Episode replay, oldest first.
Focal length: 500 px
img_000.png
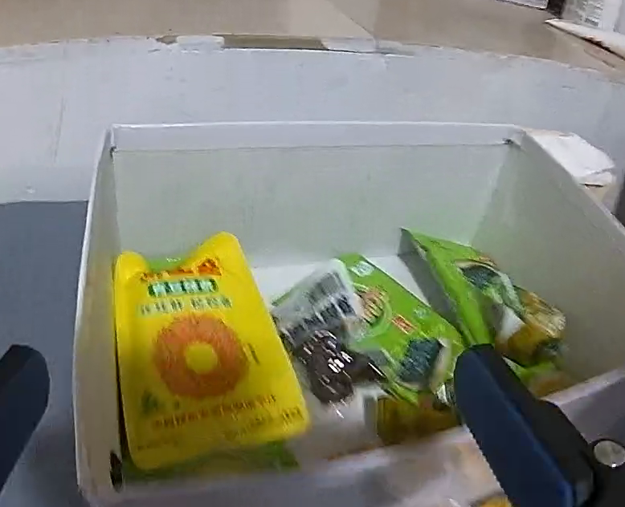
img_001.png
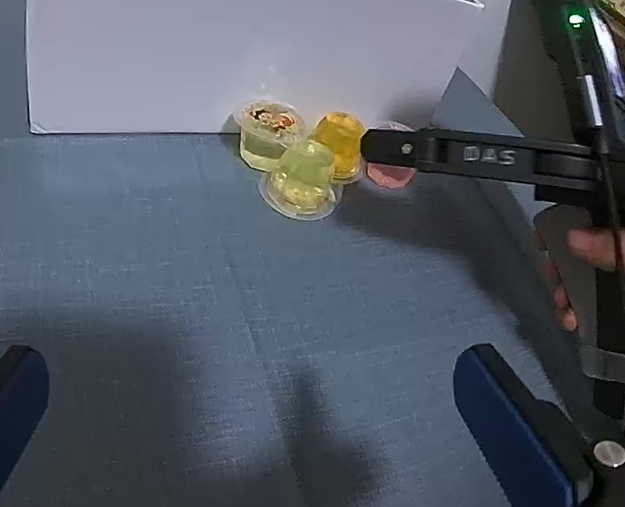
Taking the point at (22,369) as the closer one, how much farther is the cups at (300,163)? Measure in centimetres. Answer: 17.8 centimeters.
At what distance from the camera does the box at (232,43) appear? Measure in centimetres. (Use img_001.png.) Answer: 25.3 centimeters.
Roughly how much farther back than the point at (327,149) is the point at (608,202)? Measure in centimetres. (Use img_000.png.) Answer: 40.5 centimeters.
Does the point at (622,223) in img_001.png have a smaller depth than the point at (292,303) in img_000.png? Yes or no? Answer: Yes.
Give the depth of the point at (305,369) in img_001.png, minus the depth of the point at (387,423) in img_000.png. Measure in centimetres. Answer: -4.3 centimeters.
